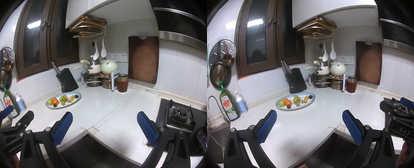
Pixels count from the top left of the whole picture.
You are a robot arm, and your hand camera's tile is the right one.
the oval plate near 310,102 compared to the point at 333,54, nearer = oval plate near 310,102
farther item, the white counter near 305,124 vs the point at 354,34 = point at 354,34
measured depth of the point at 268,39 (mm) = 539
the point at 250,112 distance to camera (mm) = 469
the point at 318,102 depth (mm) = 579
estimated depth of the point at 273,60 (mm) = 633
